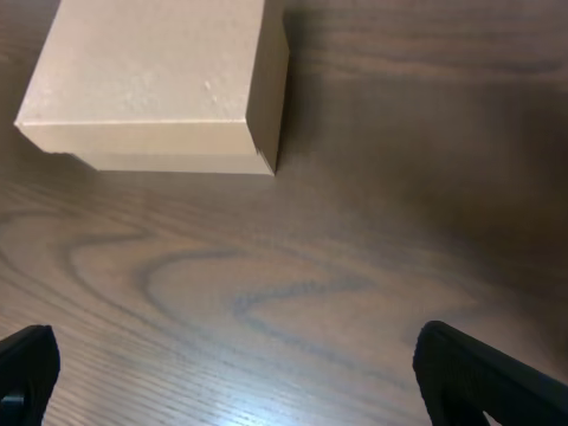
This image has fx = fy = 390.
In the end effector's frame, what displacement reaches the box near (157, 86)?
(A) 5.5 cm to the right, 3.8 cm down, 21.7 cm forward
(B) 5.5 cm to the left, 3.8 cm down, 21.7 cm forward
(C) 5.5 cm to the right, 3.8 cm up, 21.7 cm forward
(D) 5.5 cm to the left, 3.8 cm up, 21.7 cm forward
D
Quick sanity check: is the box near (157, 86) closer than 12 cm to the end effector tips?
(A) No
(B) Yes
A
